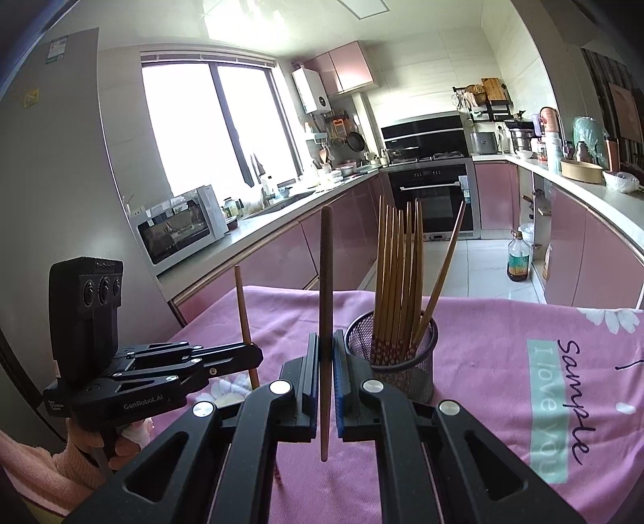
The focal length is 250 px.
From where the picture was taken, the surface at (x=403, y=108) is about 206 centimeters away.
The additional distance from the camera to the surface at (x=231, y=159), beyond the surface at (x=199, y=190), is 73 centimeters.
The depth of the surface at (x=271, y=321) is 46 centimeters.
The surface at (x=429, y=108) sits 194 centimeters from the camera.
Of the surface at (x=450, y=120) and the surface at (x=224, y=287), the camera is closer to the surface at (x=224, y=287).
The distance from the surface at (x=403, y=108) to the surface at (x=429, y=108) is 28 centimeters.
